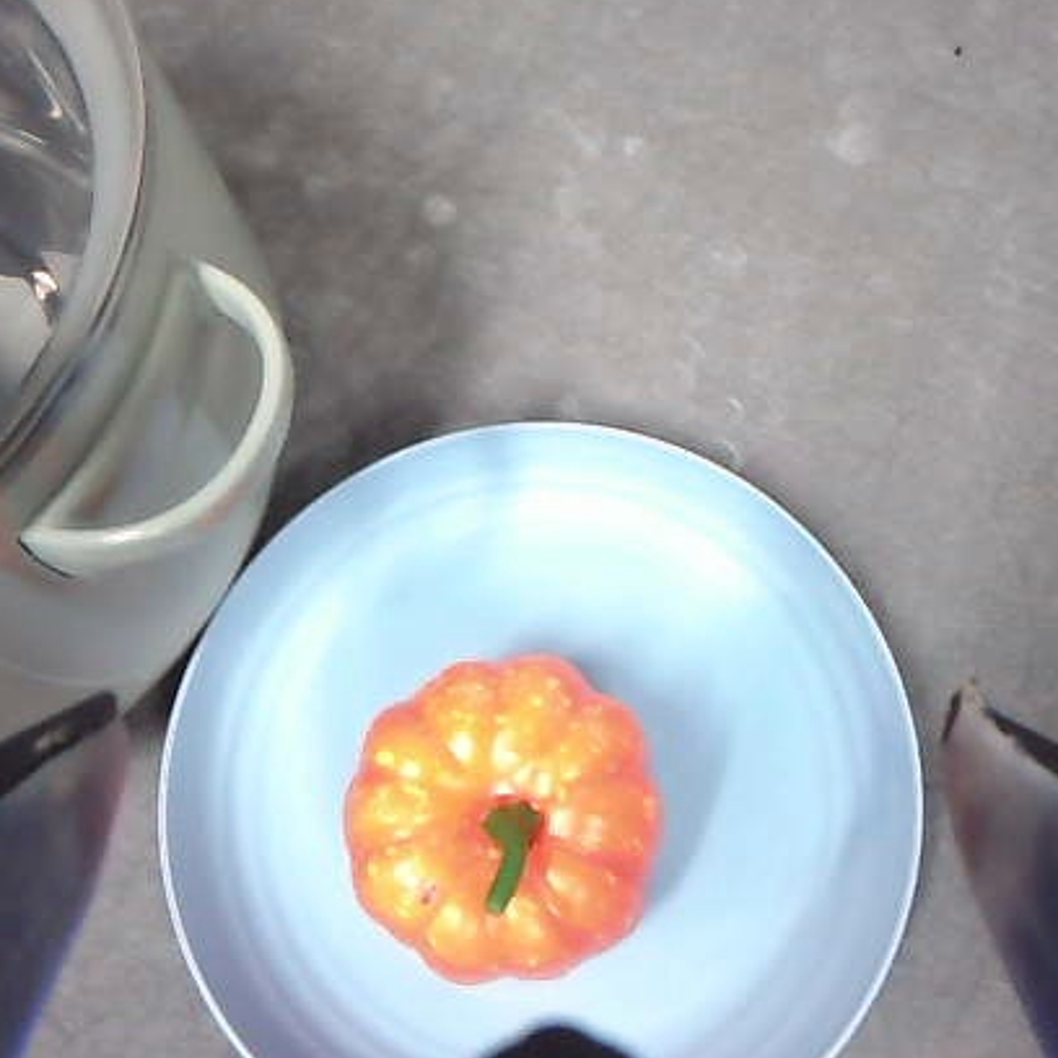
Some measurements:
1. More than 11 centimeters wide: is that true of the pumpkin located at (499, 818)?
No.
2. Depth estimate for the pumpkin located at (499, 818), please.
Approx. 27.1 centimeters.
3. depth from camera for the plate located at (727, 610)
Approx. 34.4 centimeters.
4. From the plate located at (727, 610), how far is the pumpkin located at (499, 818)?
Approx. 10.6 centimeters.
